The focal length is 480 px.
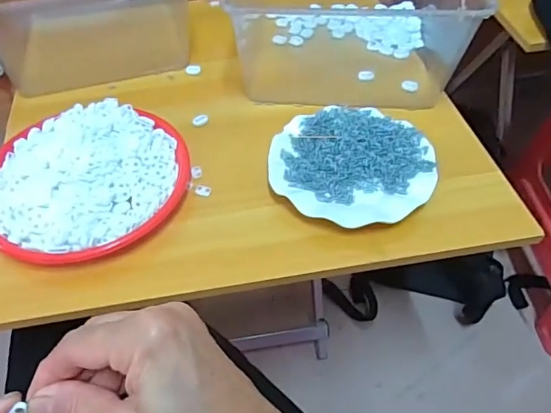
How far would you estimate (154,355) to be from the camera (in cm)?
21.1

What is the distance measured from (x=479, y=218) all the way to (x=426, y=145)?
0.101 m

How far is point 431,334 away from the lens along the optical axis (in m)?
0.948

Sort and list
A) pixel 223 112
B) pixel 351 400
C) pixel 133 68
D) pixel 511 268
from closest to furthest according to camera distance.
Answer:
1. pixel 223 112
2. pixel 133 68
3. pixel 351 400
4. pixel 511 268

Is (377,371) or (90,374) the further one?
(377,371)

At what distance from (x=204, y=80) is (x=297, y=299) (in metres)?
0.509

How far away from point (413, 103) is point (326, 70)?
5.21 inches

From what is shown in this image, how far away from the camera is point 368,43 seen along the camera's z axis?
72.9 centimetres

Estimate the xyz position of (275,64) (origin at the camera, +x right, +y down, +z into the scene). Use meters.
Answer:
(-0.001, -0.207, 0.708)

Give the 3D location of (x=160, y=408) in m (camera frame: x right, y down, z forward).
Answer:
(-0.049, 0.086, 0.203)

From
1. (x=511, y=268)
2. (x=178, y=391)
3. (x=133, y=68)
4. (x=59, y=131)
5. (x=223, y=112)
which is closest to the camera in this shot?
(x=178, y=391)

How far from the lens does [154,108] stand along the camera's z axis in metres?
0.650

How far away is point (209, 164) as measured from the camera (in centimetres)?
58.6

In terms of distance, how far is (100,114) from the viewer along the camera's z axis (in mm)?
584

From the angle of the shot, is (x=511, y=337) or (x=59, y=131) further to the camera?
(x=511, y=337)

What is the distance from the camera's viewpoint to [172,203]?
20.37 inches

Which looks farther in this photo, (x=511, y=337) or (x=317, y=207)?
(x=511, y=337)

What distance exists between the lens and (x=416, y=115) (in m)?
0.642

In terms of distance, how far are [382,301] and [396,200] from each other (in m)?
0.513

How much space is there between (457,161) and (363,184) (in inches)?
4.59

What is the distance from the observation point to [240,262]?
1.685 ft

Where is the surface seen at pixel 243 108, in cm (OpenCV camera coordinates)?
(-4.3, -13.1, 64.4)

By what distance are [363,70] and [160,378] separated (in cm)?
57.1
